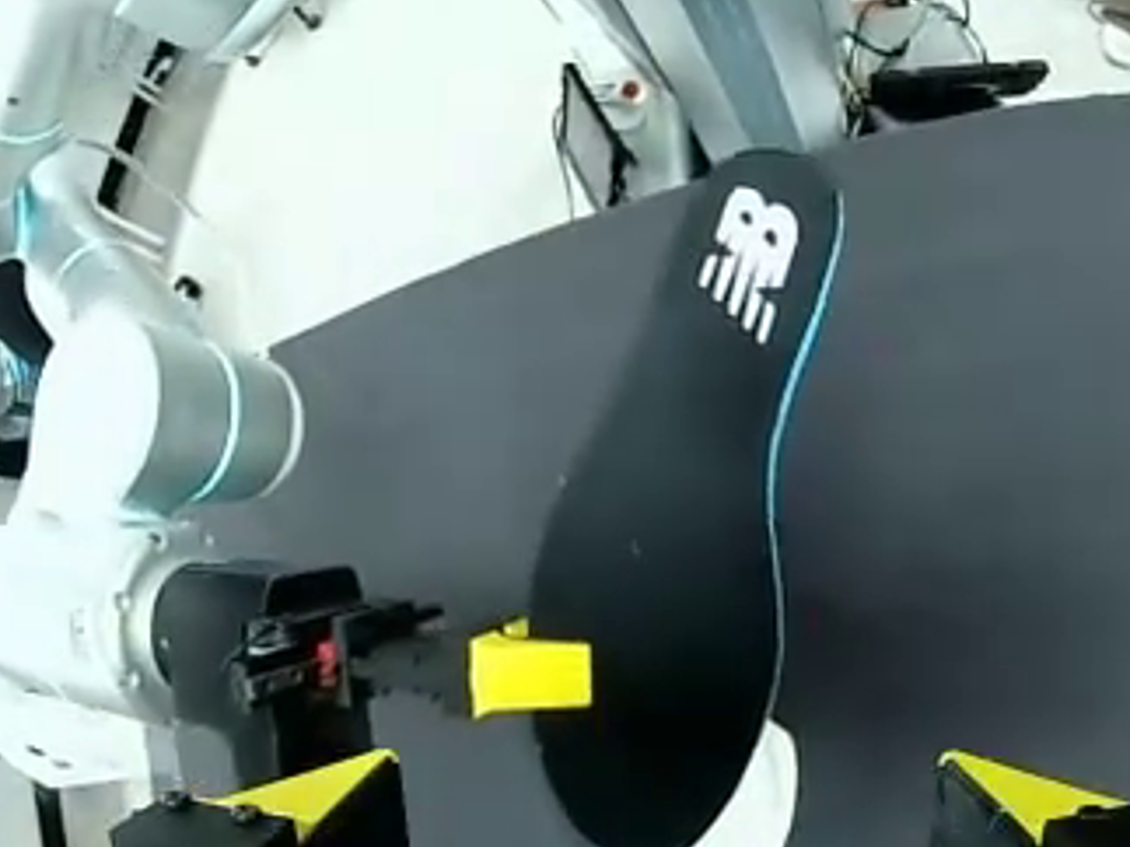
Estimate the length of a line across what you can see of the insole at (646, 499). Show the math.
Real span: about 7.4 cm
Edges: (560, 487), (775, 517)
Span in the image = sqrt((775 - 560)^2 + (517 - 487)^2) = 217 px
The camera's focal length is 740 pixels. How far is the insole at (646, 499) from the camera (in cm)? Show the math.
Distance from the camera = focal length * real span / span in the image = 740 * 7.4 / 217 = 25.2 cm
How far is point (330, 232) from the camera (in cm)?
195.8
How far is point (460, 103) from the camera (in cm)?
188.2
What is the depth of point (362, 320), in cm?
74.6
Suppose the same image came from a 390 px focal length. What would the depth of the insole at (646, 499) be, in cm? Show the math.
Distance from the camera = focal length * real span / span in the image = 390 * 7.4 / 217 = 13.3 cm
